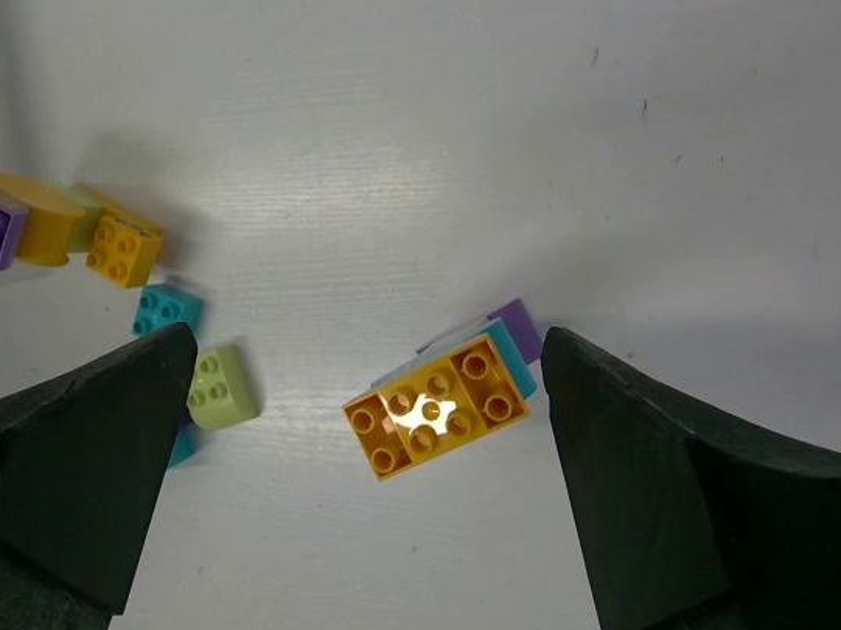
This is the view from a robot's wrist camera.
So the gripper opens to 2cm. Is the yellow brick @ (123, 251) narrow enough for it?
no

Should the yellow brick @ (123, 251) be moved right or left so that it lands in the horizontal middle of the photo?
right

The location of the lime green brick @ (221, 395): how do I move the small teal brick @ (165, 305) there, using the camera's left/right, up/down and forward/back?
3.5cm right / 5.2cm down / 0.7cm back

